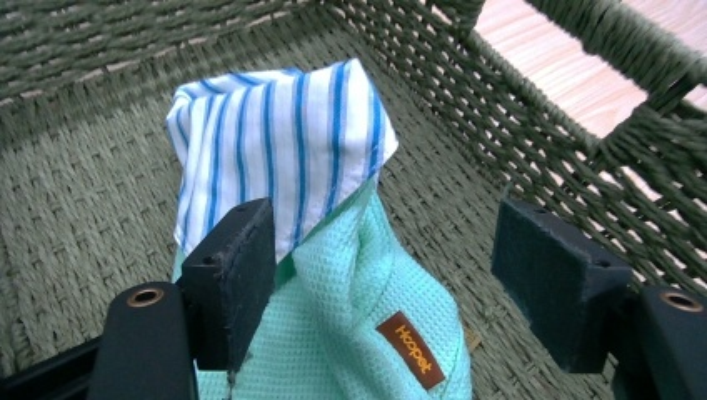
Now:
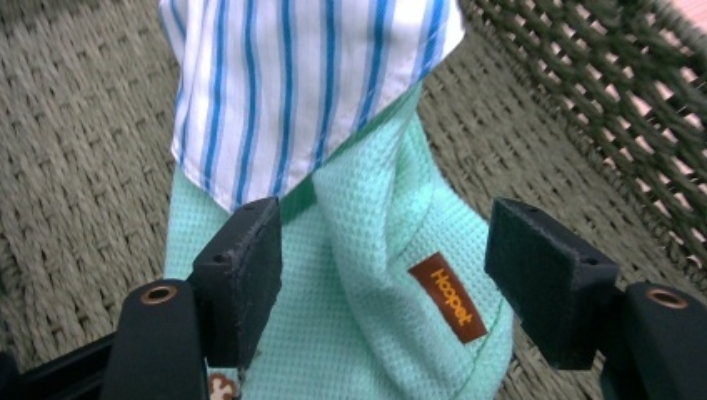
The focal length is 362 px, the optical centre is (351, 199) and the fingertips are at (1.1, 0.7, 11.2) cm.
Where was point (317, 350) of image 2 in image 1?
out of view
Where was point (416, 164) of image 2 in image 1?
[378, 237]
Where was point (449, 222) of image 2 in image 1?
[408, 284]
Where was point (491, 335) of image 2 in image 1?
[450, 381]
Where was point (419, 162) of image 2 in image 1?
[381, 235]
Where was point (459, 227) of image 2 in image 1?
[417, 288]
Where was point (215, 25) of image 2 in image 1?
[213, 139]
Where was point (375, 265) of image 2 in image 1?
[343, 324]
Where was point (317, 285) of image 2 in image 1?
[300, 347]
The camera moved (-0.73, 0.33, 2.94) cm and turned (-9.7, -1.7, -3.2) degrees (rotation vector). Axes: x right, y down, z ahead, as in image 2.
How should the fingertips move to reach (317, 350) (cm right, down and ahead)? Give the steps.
Match in image 1: out of view, so can't triangulate
Estimated depth ≈ 12.6 cm
Right of the camera = (x - centre x) · depth / focal length = (317 - 351) · 12.6 / 362 = -1.2 cm
Down from the camera = (y - centre y) · depth / focal length = (350 - 199) · 12.6 / 362 = 5.3 cm
From the fingertips = (right, down, depth) - fingertips = (-1.2, 5.3, 12.6) - (1.1, 0.7, 11.2) = (-2.3, 4.6, 1.4) cm
Would closing now pinch that exact spot? no
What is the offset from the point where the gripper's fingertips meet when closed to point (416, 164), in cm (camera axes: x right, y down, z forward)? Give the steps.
Match in image 1: (378, 237)
Lens distortion: small
Corrected for the turn = (378, 237) rotated by (9.7, 1.7, 3.2) degrees = (388, 177)
Parallax in x = 388 - 416 = -28 px
Pixels from centre = 388 - 351 = 37 px
Depth = (focal length · move right - pixels from centre · move ahead) / parallax = (362 · (-0.73) - 37 · 2.94) / (-28) = (-264.26 - 108.78) / (-28) = -373.04 / (-28) = 13.3 cm
Right of the camera = (x - centre x) · depth / focal length = (416 - 351) · 13.3 / 362 = 2.4 cm
Down from the camera = (y - centre y) · depth / focal length = (164 - 199) · 13.3 / 362 = -1.3 cm
From the fingertips = (right, down, depth) - fingertips = (2.4, -1.3, 13.3) - (1.1, 0.7, 11.2) = (1.3, -2.0, 2.1) cm
Would closing now pinch that exact spot? no
